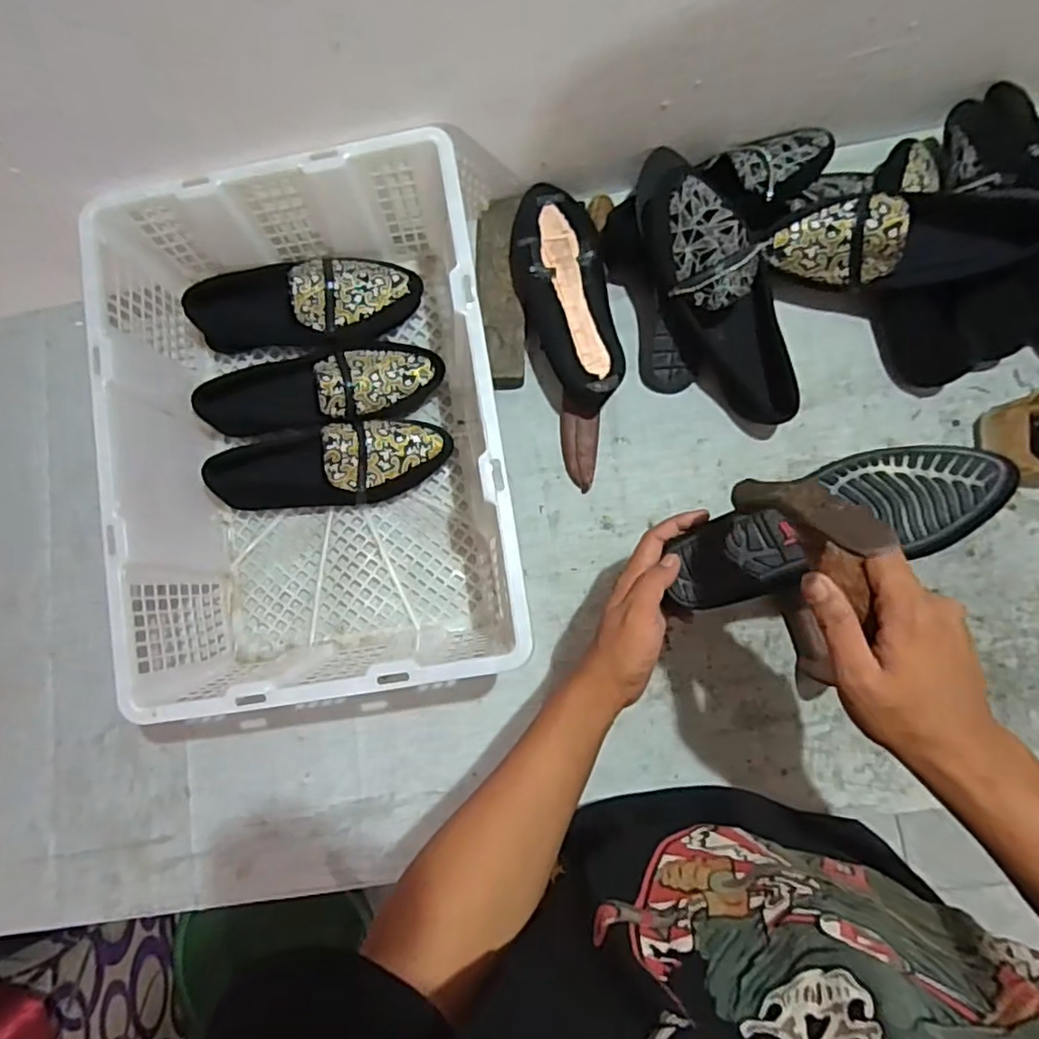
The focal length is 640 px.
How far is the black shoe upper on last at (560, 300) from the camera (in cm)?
66.6
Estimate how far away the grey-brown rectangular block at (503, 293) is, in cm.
68.7
